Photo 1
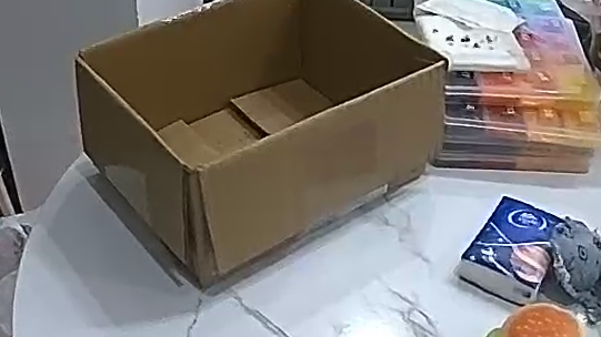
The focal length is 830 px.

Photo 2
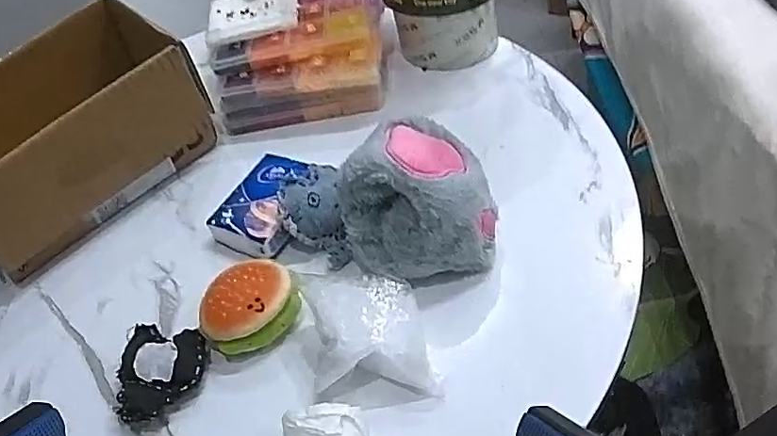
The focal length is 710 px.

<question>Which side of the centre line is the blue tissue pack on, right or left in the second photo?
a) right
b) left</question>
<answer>b</answer>
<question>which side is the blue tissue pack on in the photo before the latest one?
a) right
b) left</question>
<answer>a</answer>
